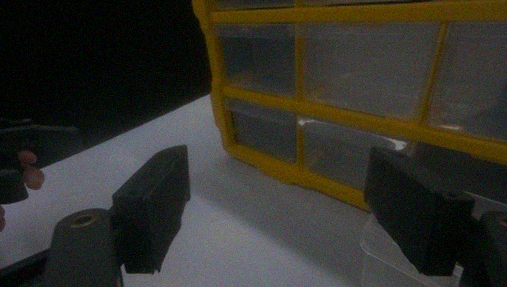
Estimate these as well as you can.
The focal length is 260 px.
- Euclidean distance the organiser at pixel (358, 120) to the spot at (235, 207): 18.0 cm
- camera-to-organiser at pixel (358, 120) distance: 25.1 cm
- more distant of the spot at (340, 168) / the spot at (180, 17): the spot at (180, 17)
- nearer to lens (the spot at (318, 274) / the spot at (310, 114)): the spot at (318, 274)
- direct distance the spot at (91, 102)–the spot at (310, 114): 43.1 cm
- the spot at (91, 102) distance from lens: 49.6 cm
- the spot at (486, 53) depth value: 17.6 cm
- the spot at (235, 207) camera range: 32.8 cm
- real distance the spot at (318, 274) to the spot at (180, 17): 56.9 cm
